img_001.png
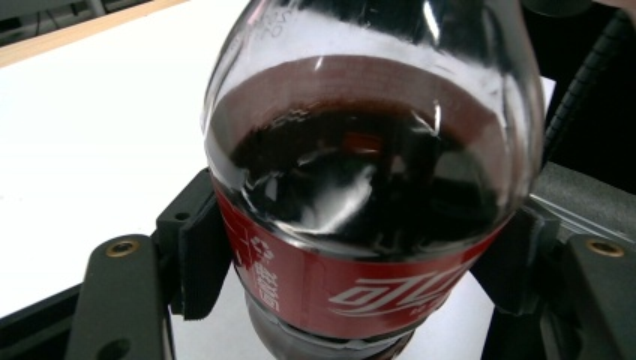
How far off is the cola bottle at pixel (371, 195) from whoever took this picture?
Its depth is about 5.8 cm.
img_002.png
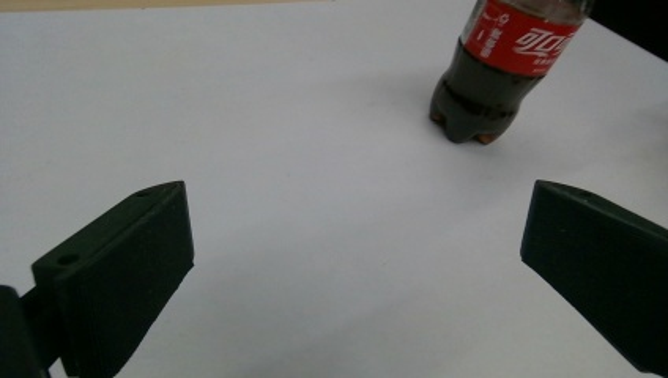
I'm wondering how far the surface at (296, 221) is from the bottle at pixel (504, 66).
roughly 16.3 cm
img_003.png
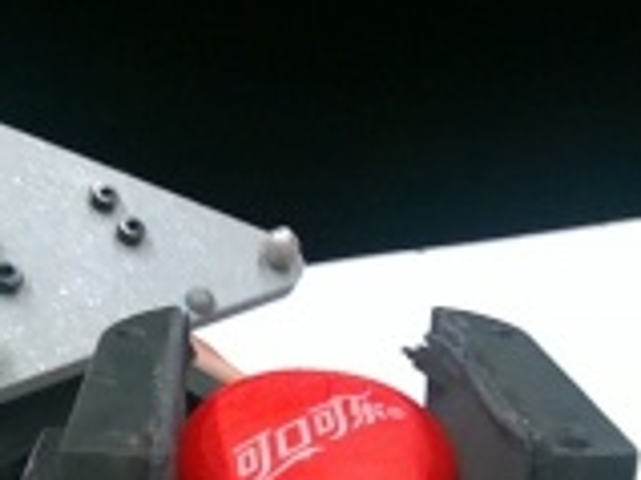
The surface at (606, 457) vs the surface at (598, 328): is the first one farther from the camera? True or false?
false
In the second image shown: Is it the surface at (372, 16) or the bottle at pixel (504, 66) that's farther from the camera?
Looks like the surface at (372, 16).
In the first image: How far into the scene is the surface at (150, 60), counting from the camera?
Estimated at 36.9 cm.
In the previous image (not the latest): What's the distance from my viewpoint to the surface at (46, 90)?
22.0 cm from the camera.
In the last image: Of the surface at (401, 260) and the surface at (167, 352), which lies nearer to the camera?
That's the surface at (167, 352).
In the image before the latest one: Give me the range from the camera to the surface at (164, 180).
Depth: 19.4 cm.
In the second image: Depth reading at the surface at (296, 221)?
It's about 19.4 cm away.
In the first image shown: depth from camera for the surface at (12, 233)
I'd say 21.4 cm.
